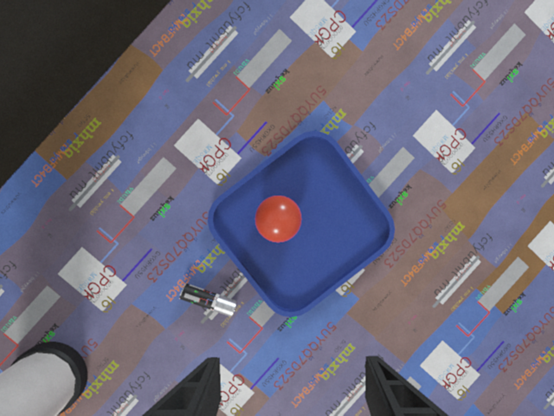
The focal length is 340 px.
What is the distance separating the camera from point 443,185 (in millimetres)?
457

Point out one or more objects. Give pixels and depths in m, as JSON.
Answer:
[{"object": "ball", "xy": [278, 218], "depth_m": 0.394}, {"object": "battery", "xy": [208, 300], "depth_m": 0.436}, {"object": "tray", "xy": [325, 234], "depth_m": 0.453}]

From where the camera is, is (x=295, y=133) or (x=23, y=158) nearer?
(x=295, y=133)

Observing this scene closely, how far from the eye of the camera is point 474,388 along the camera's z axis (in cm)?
47.1

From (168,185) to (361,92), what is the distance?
27.9cm

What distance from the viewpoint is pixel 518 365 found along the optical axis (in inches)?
18.55

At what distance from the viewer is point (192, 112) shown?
445mm

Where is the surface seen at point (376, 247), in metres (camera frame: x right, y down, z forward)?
(0.132, 0.052, 0.456)

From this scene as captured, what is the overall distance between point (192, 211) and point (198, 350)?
18.5 cm

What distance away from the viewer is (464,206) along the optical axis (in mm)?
459

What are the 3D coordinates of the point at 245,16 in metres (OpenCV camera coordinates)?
(-0.040, -0.244, 0.441)

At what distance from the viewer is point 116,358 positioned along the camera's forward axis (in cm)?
45.8

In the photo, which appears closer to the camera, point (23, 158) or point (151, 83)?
point (151, 83)

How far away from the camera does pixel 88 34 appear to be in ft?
2.167

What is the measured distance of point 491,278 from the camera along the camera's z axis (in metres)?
0.464

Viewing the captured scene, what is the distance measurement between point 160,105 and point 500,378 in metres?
0.591

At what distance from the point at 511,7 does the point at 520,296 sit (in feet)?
1.282
